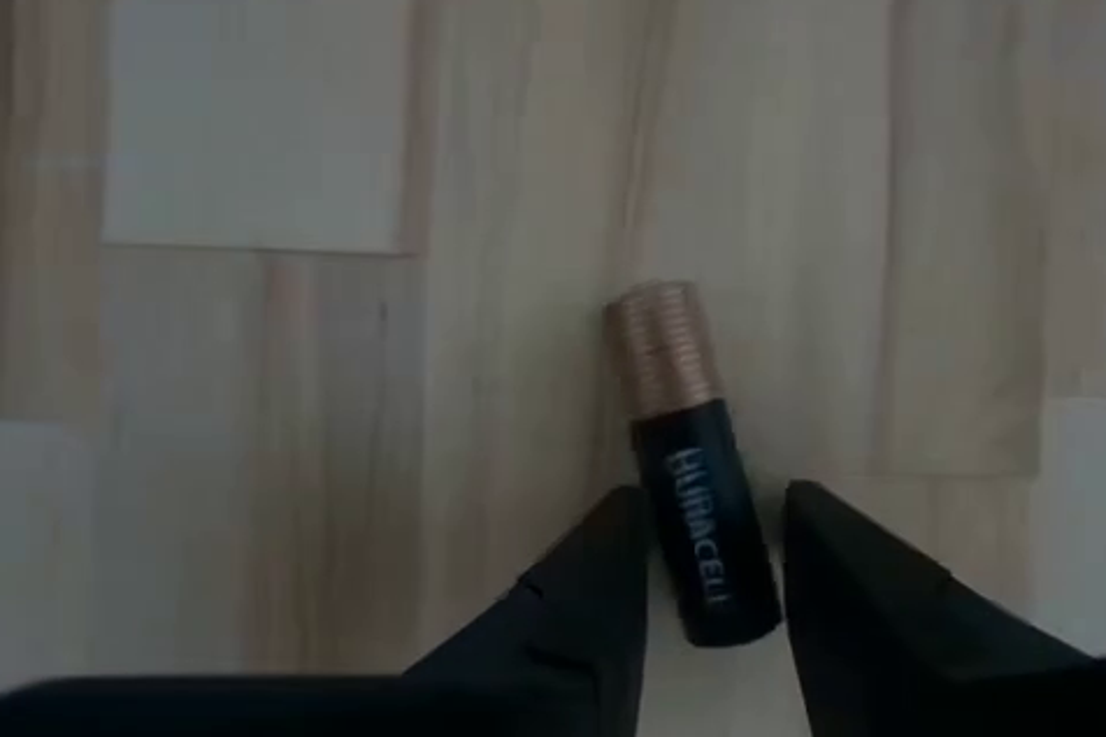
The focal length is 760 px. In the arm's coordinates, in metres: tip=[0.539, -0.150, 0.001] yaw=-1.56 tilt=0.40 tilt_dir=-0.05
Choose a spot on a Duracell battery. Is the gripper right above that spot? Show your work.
Duracell battery: pixel (695, 482)
Spot straight below the gripper: (700, 516)
Offset right in the image ≈ -0.002 m
Offset up in the image ≈ 0.006 m
Image right, in the arm's axes = (cos(yaw), sin(yaw)) = (cos(-1.56), sin(-1.56)) = (0.011, -1.000)
Image up, in the arm's axes = (-sin(yaw), cos(yaw)) = (1.000, 0.011)
Move = offset right × image right + offset up × image up = -0.002 × (0.011, -1.000) + 0.006 × (1.000, 0.011) = (0.006, 0.002) m
Goal = tip + move = (0.539, -0.150) + (0.006, 0.002) = (0.545, -0.148) m
Length of the move = √(0.006² + 0.002²) = 0.006 m
Lined up (within 0.02 m)? 0.006 < 0.02, so yes
